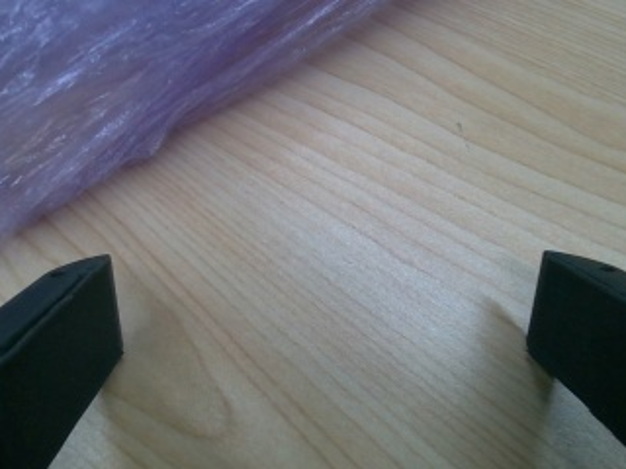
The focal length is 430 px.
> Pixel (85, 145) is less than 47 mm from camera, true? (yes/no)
no
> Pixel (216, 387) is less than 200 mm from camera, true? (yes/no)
yes
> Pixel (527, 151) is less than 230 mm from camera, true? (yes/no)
yes
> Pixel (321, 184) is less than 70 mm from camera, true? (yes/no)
no
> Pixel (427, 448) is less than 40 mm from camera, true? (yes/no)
no
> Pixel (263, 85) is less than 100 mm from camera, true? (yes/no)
no
